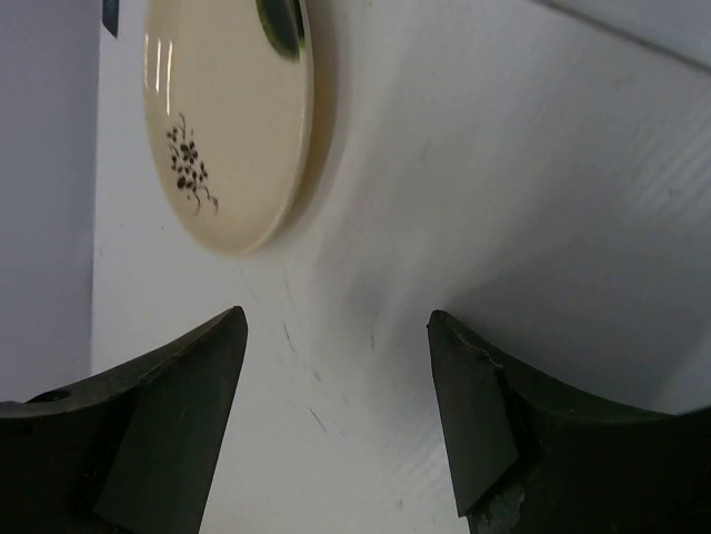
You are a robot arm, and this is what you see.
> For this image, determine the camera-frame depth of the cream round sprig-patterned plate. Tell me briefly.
Somewhere near 0.216 metres.
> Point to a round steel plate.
I can't see the round steel plate here.
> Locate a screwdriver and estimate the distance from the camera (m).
I'd need a view that shows the screwdriver, and this one doesn't.
